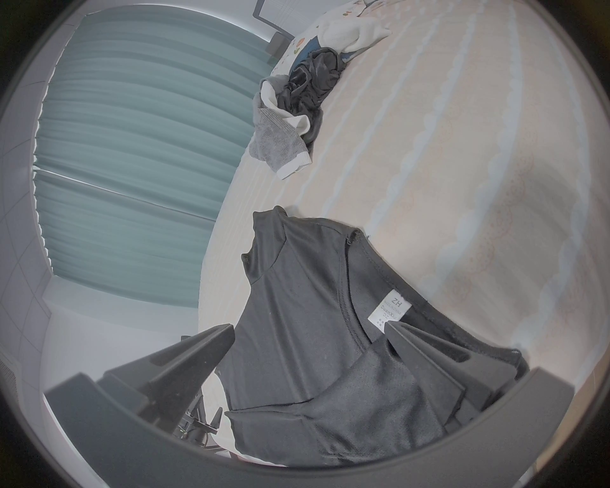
Which has the larger distance to the camera, point (438, 262) or point (192, 199)?
point (192, 199)

Depth to point (161, 299), please. Give it in centimetres. Number only.
186.3

Would point (369, 159) be farther from the viewpoint than point (268, 385)?
no

What's the z-distance of point (312, 247) from the camera, in centimetres? Number only.
20.8

Report the depth value at point (274, 298). Give it in centimetres. Number only.
26.0

How far does point (274, 298) sit from point (161, 299), in centimetres? Number only.
268.4

